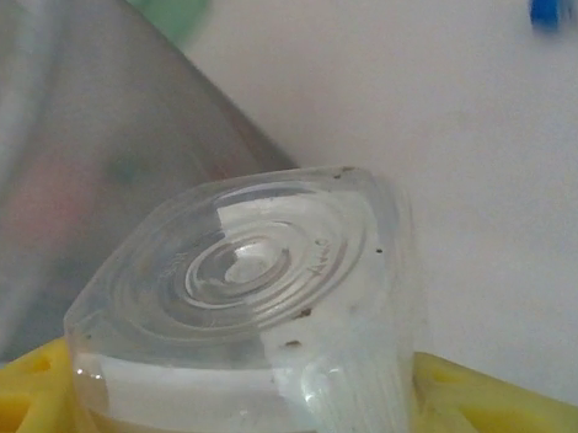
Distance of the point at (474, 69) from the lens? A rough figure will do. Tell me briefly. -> Looks like 387mm.
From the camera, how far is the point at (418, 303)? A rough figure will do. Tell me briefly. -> Approximately 351mm.
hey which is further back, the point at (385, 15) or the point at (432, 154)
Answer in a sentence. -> The point at (385, 15) sits farther back.
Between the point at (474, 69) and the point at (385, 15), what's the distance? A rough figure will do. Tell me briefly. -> Close to 106mm.
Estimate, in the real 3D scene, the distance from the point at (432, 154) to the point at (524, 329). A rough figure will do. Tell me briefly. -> Approximately 141mm.
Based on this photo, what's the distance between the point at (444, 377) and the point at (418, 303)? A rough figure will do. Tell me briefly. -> About 283mm apart.
